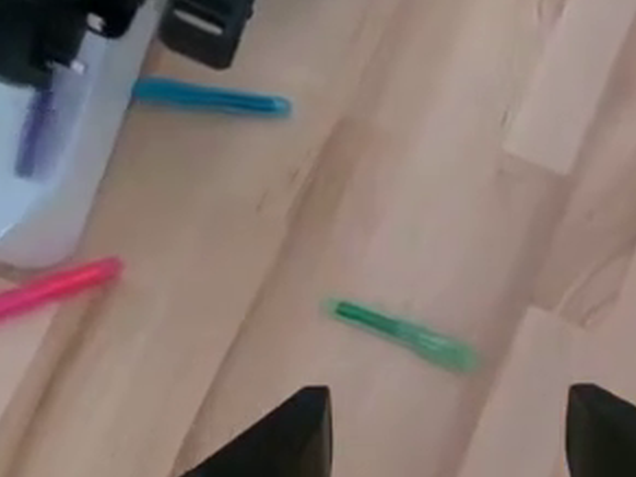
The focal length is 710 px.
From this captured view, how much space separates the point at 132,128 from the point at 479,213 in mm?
205

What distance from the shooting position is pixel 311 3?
442 millimetres

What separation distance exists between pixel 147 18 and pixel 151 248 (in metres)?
0.130

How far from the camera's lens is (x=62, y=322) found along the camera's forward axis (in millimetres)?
394

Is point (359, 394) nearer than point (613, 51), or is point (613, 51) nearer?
point (359, 394)

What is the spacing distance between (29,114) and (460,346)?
0.269 m

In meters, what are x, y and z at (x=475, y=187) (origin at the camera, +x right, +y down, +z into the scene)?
(0.092, -0.029, 0.406)

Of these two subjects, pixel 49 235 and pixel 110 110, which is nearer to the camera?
pixel 49 235

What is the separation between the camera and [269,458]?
0.078 metres

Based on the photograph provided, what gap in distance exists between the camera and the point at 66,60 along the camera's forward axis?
283 mm

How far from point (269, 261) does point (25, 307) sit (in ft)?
0.434

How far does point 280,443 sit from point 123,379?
0.321m

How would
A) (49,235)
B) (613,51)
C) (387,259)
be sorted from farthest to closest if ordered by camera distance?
(613,51), (387,259), (49,235)

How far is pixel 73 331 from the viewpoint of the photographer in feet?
1.286

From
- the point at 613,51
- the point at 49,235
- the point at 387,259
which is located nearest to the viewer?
the point at 49,235

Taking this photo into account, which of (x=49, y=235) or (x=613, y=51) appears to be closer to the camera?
(x=49, y=235)

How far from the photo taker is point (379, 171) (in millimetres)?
411

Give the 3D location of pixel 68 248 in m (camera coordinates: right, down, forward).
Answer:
(-0.132, 0.006, 0.396)

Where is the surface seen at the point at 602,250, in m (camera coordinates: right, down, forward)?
(0.163, 0.007, 0.393)

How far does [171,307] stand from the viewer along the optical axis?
394 mm

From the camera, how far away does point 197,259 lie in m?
0.401

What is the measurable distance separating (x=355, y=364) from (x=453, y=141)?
142mm

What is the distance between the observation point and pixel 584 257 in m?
0.392
